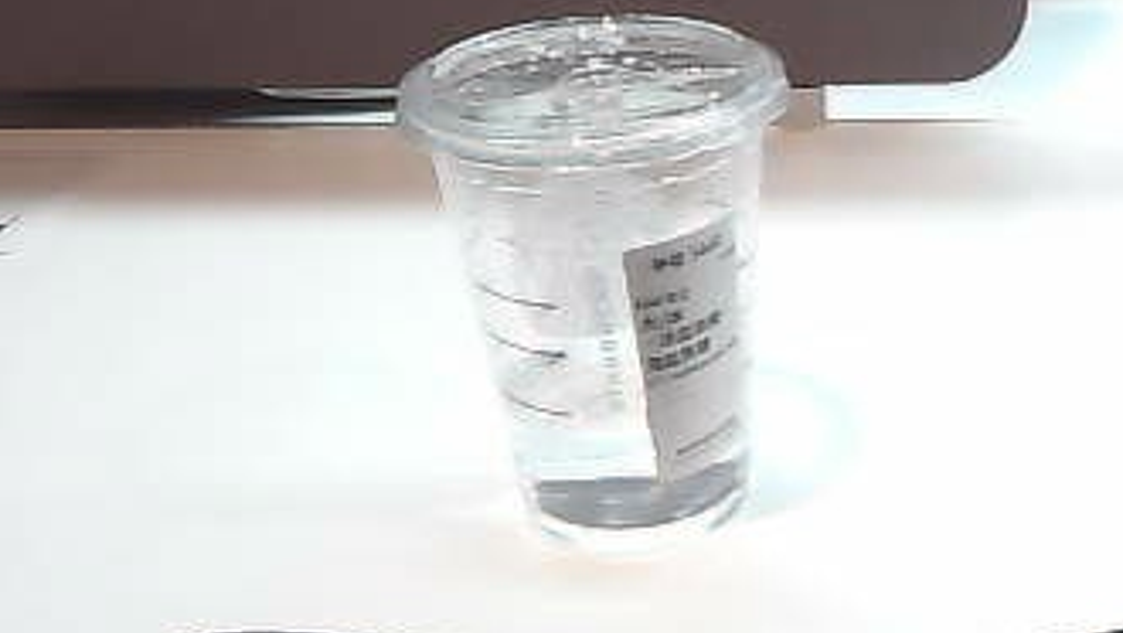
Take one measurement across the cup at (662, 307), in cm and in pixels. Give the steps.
Physical size ≈ 14.0 cm
Endpoints: (565, 18), (731, 511)
Size in the image = √((731 − 565)² + (511 − 18)²) = 520 px
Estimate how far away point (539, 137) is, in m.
0.354
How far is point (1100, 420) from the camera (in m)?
0.471
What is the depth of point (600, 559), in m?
0.417
